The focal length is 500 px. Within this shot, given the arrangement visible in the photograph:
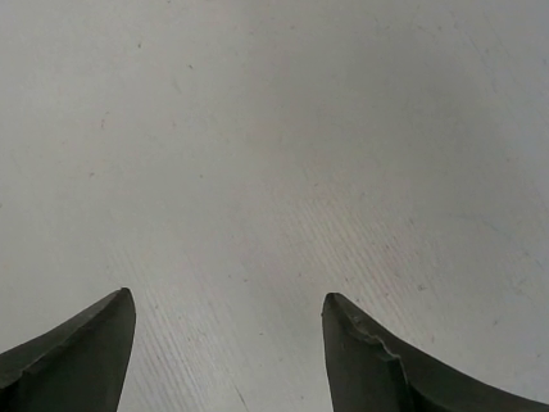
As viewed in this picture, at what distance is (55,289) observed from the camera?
313mm

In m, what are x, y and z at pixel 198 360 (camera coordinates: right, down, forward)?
(-0.047, 0.095, 0.303)

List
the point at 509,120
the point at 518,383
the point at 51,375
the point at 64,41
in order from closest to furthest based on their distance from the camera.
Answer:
the point at 51,375 < the point at 518,383 < the point at 509,120 < the point at 64,41

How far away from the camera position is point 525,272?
0.985 feet

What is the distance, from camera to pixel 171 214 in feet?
1.036

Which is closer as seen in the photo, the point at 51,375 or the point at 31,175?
the point at 51,375

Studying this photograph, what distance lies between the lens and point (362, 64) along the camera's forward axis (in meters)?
0.323

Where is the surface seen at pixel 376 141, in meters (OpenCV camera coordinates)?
(0.062, -0.039, 0.316)

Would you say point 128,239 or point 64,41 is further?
point 64,41

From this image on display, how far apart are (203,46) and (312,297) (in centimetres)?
17.4

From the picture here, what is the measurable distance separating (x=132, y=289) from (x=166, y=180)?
7.2cm

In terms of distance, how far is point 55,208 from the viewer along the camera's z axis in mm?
320

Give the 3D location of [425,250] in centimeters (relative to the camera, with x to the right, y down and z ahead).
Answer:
(9.0, 2.7, 30.5)

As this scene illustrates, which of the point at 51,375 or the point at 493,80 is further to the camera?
the point at 493,80

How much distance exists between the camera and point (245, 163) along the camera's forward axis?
31.8 cm

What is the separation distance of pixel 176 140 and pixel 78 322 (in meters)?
0.222

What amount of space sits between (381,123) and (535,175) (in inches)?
3.77

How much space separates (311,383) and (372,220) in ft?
0.346

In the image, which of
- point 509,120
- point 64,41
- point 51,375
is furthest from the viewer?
point 64,41

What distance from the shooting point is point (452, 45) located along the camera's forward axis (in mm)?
321

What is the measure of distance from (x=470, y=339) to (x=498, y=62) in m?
0.168

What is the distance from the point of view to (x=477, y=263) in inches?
11.91

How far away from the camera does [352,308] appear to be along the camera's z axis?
0.127 metres
